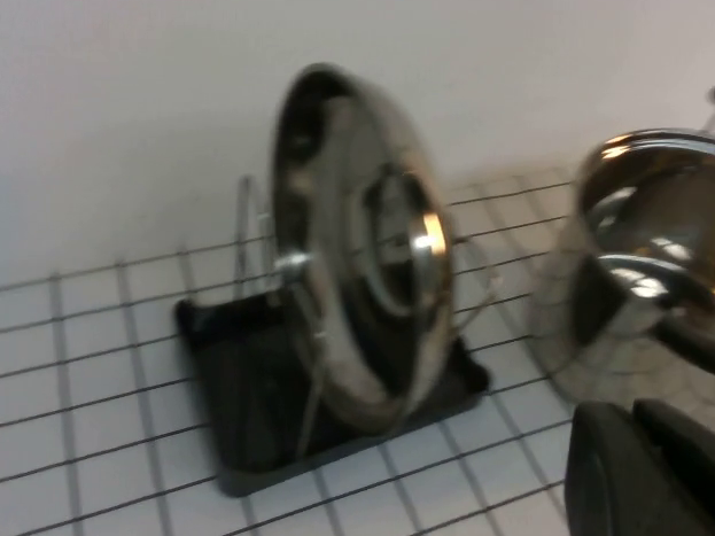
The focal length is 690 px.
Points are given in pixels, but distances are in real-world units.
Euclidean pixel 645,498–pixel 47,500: 0.465 m
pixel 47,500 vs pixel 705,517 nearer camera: pixel 705,517
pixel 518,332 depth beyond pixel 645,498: 0.540 m
